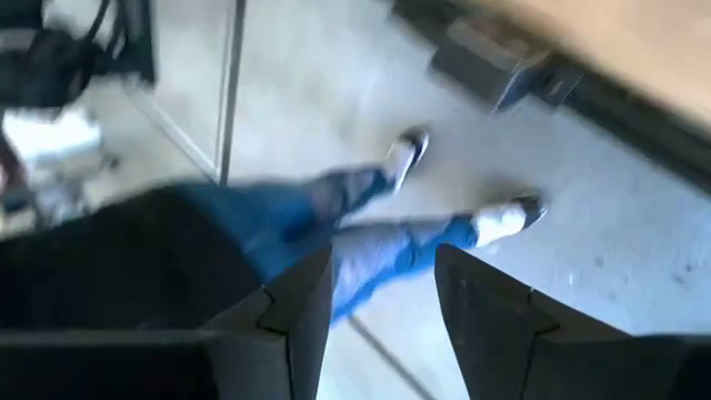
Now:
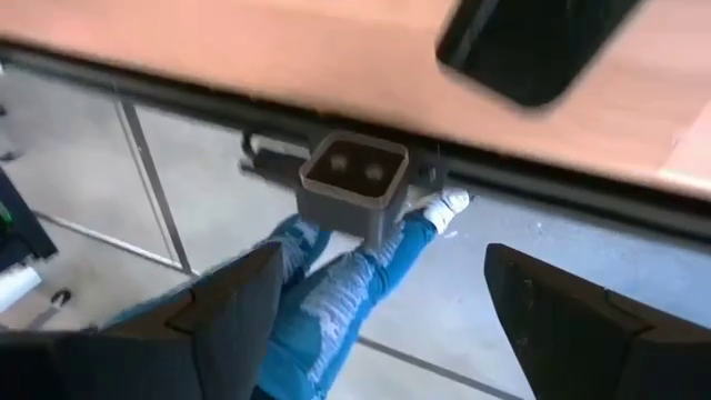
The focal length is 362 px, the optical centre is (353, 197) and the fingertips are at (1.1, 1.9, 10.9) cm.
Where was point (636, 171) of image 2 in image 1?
out of view
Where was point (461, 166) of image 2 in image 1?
[587, 89]
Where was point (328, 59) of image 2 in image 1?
out of view
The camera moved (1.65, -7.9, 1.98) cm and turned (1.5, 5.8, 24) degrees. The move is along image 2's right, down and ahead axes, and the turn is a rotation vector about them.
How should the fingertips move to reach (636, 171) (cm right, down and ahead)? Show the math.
Match in image 1: out of view, so can't triangulate
Estimated depth ≈ 16.0 cm
Right of the camera = (x - centre x) · depth / focal length = (636 - 353) · 16.0 / 362 = 12.5 cm
Down from the camera = (y - centre y) · depth / focal length = (171 - 197) · 16.0 / 362 = -1.1 cm
From the fingertips = (right, down, depth) - fingertips = (12.5, -1.1, 16.0) - (1.1, 1.9, 10.9) = (11.4, -3.0, 5.1) cm
Between the fingers? no
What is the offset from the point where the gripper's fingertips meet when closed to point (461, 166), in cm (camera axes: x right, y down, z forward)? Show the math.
Match in image 1: (587, 89)
Lens distortion: small
Without the rotation = (587, 89) rotated by (-1.5, -5.8, -24) degrees = (480, 31)
Parallax in y = 31 - 166 = -135 px
Pixels from centre = 31 - 197 = -166 px
Depth = (focal length · move down - pixels from centre · move ahead) / parallax = (362 · (-7.9) - (-166) · 1.98) / (-135) = (-2859.8 - (-328.68)) / (-135) = -2531.12 / (-135) = 18.7 cm
Right of the camera = (x - centre x) · depth / focal length = (461 - 353) · 18.7 / 362 = 5.6 cm
Down from the camera = (y - centre y) · depth / focal length = (166 - 197) · 18.7 / 362 = -1.6 cm
From the fingertips = (right, down, depth) - fingertips = (5.6, -1.6, 18.7) - (1.1, 1.9, 10.9) = (4.5, -3.5, 7.8) cm
Between the fingers? no
